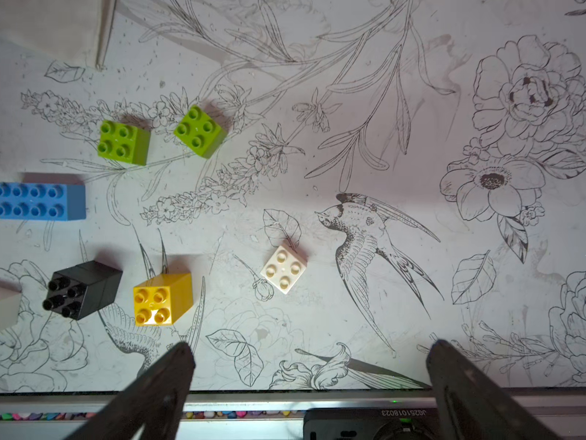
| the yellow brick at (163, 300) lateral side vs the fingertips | Left. |
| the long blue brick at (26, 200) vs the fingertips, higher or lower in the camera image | Higher. |
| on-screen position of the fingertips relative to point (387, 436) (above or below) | Above. |
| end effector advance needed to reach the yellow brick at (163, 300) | 4 inches. |
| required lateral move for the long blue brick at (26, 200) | Left. |
